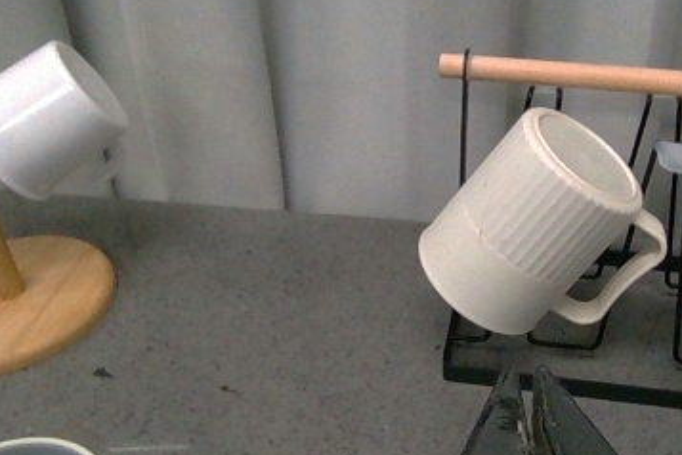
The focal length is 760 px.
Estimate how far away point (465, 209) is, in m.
0.39
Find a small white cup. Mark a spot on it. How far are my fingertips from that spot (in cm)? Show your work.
Where the fingertips would meet: pixel (504, 387), depth: about 10.0 cm
Small white cup: pixel (46, 119), depth: about 41.9 cm
Forward = object depth - fingertip depth = 41.9 - 10.0 = 31.9 cm
Right of the fingertips: about -22.8 cm
Down from the fingertips: about -7.6 cm
Straight-line distance = sqrt(forward^2 + right^2 + down^2) = sqrt(31.9^2 + (-22.8)^2 + (-7.6)^2) = 39.9 cm
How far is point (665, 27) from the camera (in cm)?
49.6
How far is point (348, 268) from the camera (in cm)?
54.5
